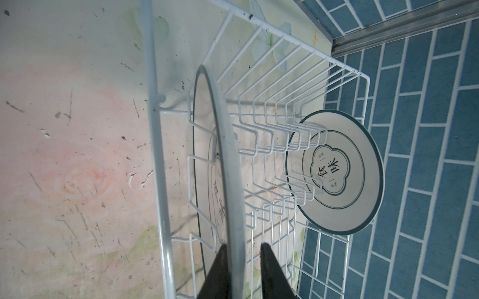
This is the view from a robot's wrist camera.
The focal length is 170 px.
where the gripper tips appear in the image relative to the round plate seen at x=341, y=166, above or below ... Below.
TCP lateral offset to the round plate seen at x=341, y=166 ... Right 6 inches.
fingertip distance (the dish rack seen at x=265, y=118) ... 9 inches.
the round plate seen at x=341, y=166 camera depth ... 10 inches.
